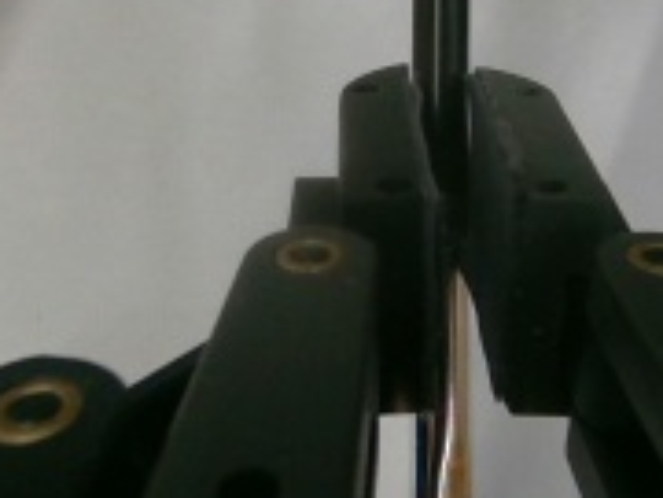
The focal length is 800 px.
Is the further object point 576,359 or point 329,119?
point 329,119

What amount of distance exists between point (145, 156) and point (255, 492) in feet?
0.467

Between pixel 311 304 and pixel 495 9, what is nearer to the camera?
pixel 311 304

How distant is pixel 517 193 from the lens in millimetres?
87

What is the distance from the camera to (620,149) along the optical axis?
0.180 m

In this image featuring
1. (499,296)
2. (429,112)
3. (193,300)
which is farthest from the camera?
(193,300)

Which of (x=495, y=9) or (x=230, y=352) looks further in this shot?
(x=495, y=9)

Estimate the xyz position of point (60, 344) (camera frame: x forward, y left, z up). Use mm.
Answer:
(183, 59, -21)

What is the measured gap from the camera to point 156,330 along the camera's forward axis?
0.596ft

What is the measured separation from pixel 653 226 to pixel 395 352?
0.109 m

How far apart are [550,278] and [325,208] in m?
0.028

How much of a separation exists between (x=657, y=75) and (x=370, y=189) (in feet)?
0.404

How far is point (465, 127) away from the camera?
0.116 m

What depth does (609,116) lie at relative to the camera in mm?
182

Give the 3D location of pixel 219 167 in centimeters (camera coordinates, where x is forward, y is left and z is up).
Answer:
(18.8, 2.6, 1.9)

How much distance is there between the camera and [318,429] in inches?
2.43

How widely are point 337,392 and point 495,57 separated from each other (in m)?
0.140

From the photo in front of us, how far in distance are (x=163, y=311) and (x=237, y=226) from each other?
0.081 feet

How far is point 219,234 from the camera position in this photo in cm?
18.5

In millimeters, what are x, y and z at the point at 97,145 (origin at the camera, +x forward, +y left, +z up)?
(192, 55, 24)

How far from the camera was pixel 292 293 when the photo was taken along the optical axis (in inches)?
3.04

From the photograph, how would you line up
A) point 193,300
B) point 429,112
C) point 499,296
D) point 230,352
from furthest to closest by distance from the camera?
point 193,300
point 429,112
point 499,296
point 230,352

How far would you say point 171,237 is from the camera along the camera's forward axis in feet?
0.609
